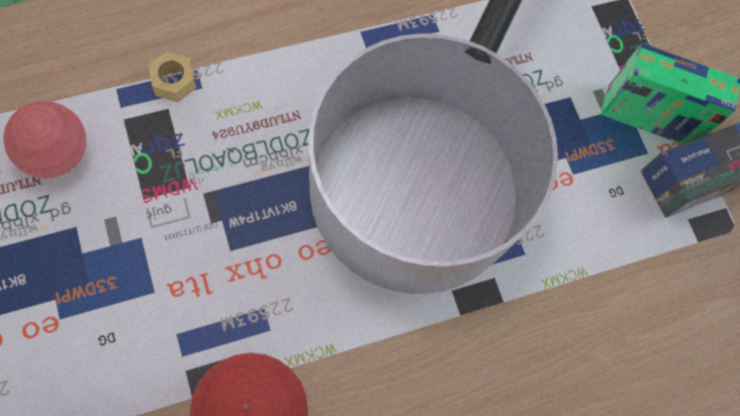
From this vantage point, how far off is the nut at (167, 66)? 0.644 m
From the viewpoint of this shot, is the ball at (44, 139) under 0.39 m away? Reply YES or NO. NO
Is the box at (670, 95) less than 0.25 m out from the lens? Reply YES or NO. NO
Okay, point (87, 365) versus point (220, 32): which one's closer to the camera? point (87, 365)
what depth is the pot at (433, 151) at 0.646 m
